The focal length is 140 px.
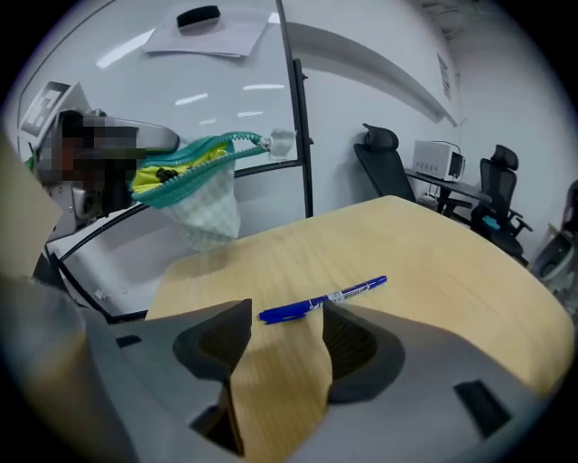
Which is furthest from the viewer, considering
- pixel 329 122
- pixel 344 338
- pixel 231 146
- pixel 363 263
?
pixel 329 122

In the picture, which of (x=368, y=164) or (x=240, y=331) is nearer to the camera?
(x=240, y=331)

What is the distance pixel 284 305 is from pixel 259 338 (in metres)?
0.042

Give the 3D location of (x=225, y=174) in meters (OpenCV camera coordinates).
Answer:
(-0.053, -0.051, 0.104)

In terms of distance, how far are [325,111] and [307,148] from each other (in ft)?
1.525

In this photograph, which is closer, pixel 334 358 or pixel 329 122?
pixel 334 358

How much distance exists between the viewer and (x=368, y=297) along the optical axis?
0.125 meters

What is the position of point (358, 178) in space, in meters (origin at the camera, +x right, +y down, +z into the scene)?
(0.485, -0.386, 0.842)

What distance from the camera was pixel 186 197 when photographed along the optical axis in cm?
9.1

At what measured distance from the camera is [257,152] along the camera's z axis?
10.4cm

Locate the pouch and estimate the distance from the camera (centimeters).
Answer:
(193,178), 8.6 centimeters

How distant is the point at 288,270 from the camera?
178mm

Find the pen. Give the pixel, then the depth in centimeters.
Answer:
[318,302], 12.3 centimeters

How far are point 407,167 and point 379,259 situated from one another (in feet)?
4.740

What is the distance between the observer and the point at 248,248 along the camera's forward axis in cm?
23.5

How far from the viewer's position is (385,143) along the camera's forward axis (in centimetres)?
63.4

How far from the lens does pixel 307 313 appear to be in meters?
0.124

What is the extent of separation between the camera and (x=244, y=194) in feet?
2.097
